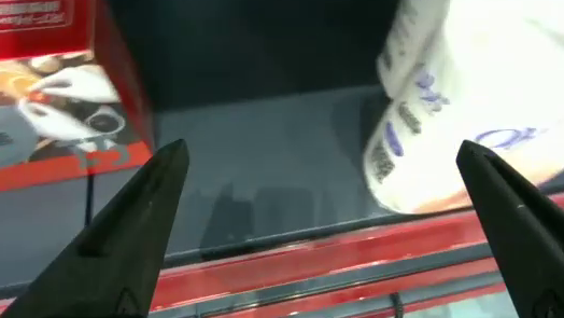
What is the distance between the camera and the spot at pixel (283, 100)?
It's 33.0 cm away.
What's the camera depth reading for the spot at pixel (164, 210)?
I'd say 10.6 cm.
How far does the spot at pixel (171, 130) lie from the point of view of this shot?
Close to 31.1 cm.
From where the camera stands, is the spot at pixel (198, 14) or the spot at pixel (96, 246) closer?
The spot at pixel (96, 246) is closer to the camera.
What's the camera's distance to the spot at pixel (422, 114)?
Looks like 18.7 cm.
Find the depth of the spot at pixel (60, 211).
27.4 cm.
